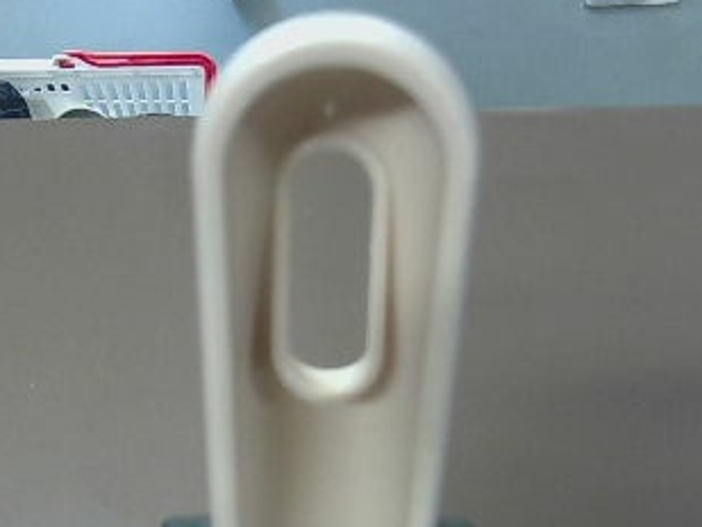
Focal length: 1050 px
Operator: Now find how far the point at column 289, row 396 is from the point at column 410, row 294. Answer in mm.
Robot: Roughly 22 mm.
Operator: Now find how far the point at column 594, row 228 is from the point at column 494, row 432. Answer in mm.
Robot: Roughly 87 mm.
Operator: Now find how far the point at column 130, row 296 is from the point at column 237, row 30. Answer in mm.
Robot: Roughly 938 mm.
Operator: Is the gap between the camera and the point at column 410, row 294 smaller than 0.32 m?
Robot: Yes.
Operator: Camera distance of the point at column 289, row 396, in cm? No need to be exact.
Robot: Roughly 14 cm.
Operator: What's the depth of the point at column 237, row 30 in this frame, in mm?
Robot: Roughly 1292 mm.
